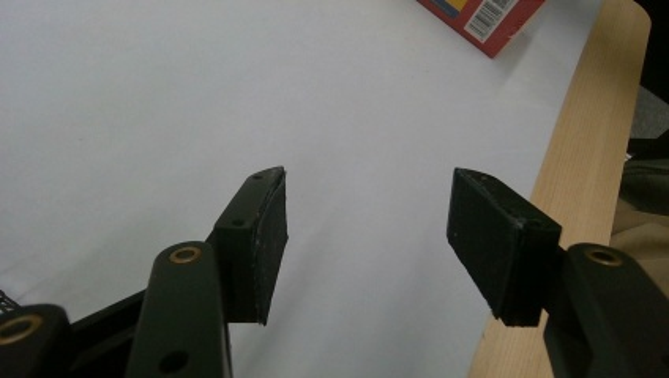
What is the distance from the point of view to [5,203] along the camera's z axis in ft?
0.482

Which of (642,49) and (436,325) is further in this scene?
(642,49)

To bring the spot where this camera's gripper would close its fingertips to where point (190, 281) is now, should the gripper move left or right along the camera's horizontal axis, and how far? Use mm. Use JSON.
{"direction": "left", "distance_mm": 36}

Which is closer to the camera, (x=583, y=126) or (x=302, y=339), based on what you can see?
(x=302, y=339)

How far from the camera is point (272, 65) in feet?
0.672

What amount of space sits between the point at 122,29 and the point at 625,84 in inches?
15.83

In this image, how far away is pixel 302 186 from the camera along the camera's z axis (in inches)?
7.12

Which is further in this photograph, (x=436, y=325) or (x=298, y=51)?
(x=298, y=51)

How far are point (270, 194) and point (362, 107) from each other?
5.17 inches

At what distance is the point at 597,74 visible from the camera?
0.989ft

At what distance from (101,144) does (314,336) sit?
13.8cm

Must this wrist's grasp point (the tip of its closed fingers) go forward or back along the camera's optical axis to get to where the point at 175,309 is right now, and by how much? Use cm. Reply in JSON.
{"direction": "back", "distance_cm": 5.5}

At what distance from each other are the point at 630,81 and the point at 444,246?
280 mm

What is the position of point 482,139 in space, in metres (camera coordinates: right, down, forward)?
(0.095, -0.032, 0.221)

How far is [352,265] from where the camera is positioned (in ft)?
0.562

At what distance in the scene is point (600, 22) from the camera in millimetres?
332

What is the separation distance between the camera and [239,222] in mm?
76

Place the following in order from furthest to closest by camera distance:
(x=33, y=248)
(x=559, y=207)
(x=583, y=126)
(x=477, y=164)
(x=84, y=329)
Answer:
1. (x=583, y=126)
2. (x=559, y=207)
3. (x=477, y=164)
4. (x=33, y=248)
5. (x=84, y=329)

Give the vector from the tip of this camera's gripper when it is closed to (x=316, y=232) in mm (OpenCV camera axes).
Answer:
(-19, 20, 62)

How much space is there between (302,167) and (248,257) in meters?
0.114

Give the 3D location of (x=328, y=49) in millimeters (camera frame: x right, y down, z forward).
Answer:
(-4, -90, 219)

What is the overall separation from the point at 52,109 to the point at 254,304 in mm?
164

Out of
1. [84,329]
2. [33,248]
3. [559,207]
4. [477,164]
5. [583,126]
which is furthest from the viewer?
[583,126]

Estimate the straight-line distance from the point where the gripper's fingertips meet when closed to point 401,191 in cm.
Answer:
8.6

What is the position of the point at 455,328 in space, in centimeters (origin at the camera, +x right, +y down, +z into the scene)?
(6.1, 7.0, 17.2)

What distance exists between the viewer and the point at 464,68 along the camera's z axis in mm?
241

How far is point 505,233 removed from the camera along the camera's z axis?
78 millimetres
